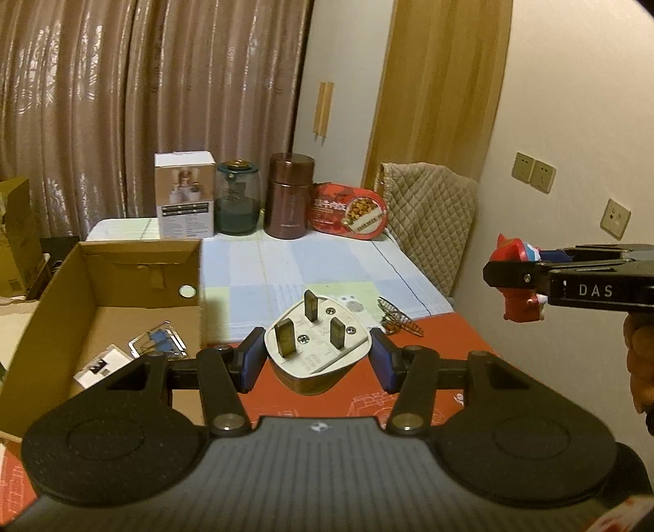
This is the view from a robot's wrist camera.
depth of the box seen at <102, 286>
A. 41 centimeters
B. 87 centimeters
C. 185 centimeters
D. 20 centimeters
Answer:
A
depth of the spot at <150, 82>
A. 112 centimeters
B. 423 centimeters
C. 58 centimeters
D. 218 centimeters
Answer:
A
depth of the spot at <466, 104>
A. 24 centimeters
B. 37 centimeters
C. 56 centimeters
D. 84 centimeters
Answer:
D
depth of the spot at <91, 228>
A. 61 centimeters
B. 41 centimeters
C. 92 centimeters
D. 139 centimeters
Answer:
D
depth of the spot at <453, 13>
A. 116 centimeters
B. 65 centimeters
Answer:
B
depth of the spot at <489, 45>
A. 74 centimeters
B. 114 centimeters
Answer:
A
